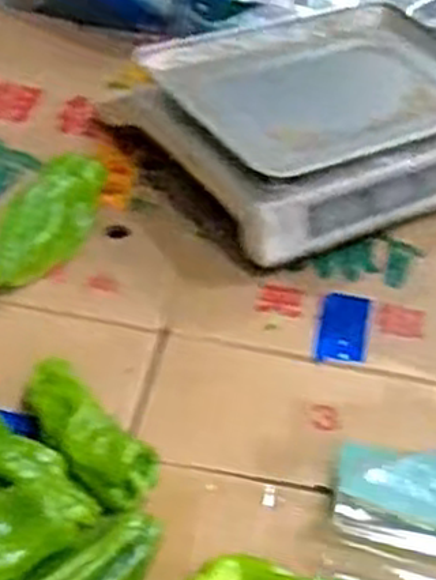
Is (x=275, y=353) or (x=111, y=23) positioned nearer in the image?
(x=275, y=353)

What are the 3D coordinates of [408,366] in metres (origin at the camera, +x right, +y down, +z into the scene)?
(0.163, 0.066, 0.819)

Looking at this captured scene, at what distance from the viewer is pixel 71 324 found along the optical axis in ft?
2.717

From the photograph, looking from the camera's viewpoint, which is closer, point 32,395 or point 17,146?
point 32,395

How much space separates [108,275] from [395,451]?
1.013 feet

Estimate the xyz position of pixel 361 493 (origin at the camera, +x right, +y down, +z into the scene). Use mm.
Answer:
(105, 148, 690)

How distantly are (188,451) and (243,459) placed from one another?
4.2 centimetres

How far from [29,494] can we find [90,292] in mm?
287

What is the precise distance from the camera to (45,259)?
0.863m

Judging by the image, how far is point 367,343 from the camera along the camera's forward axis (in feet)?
2.738

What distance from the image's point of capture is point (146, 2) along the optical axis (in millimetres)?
1206

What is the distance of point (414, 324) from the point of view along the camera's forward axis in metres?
0.848

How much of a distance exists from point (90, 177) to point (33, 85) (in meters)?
0.274

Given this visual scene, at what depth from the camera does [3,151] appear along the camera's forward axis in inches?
39.73

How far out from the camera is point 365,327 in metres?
0.845

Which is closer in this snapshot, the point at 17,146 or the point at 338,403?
the point at 338,403

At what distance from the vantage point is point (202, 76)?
0.936 metres

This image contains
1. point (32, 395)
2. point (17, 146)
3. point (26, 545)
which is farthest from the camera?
point (17, 146)

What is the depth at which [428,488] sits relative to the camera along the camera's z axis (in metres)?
0.701

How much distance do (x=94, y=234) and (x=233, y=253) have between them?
0.132m

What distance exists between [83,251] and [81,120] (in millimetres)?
214

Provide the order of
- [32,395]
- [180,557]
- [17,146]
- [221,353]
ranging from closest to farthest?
[180,557], [32,395], [221,353], [17,146]

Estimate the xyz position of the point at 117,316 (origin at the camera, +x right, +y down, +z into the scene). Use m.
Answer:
(-0.086, 0.024, 0.841)
